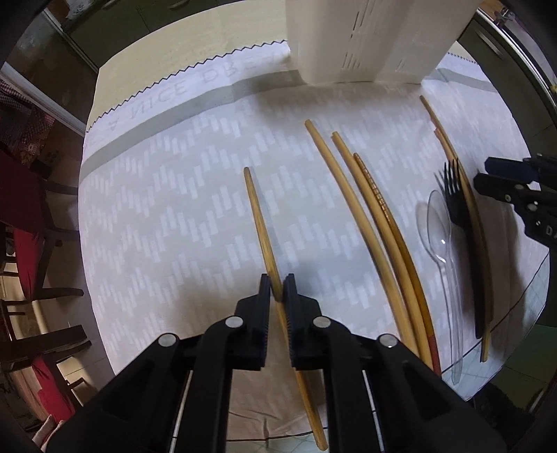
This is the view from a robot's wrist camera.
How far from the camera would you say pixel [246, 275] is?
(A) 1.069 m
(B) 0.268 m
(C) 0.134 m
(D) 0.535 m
(C)
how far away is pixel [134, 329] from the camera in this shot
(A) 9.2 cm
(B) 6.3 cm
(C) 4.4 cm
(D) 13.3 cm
(D)
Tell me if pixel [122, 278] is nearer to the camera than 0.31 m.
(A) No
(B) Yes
(B)
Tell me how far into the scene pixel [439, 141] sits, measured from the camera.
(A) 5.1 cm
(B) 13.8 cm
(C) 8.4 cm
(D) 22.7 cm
(B)
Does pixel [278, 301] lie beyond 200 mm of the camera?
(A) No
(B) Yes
(A)
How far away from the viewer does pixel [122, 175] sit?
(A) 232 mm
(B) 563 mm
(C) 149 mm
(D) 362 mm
(C)
